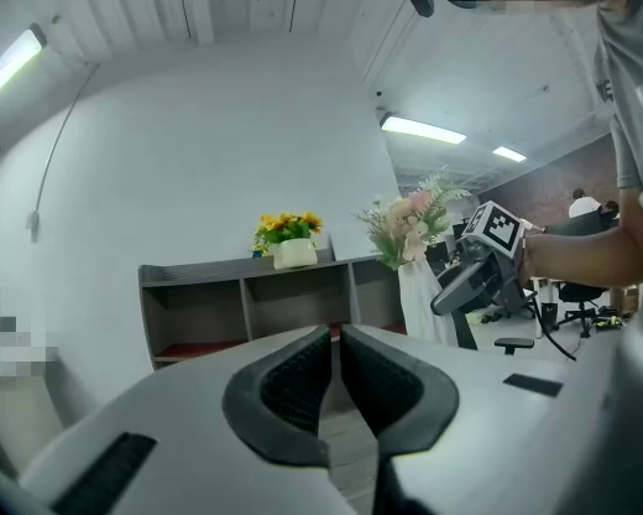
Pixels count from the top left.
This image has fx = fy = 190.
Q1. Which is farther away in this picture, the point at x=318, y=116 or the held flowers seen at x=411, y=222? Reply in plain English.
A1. The point at x=318, y=116 is further.

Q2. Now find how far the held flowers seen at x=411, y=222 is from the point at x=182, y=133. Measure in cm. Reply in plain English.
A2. The distance is about 88 cm.

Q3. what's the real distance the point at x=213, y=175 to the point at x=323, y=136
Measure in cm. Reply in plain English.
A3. Roughly 46 cm in a straight line.

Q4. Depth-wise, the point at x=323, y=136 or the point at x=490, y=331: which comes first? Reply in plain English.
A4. The point at x=323, y=136 is closest.

